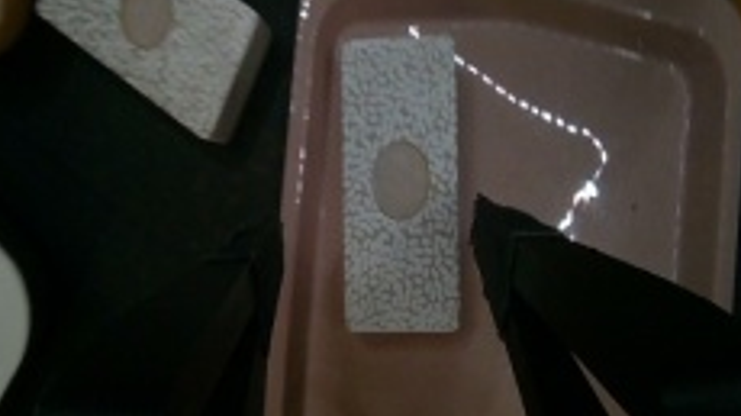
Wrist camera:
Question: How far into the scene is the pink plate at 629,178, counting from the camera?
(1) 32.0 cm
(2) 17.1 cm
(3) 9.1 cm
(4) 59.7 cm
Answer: (2) 17.1 cm

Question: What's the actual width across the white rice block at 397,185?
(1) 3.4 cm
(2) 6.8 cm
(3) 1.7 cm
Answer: (1) 3.4 cm

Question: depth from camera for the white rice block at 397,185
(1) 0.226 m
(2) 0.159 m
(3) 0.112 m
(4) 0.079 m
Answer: (2) 0.159 m

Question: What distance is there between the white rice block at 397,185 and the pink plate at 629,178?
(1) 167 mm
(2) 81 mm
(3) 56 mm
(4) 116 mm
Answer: (2) 81 mm

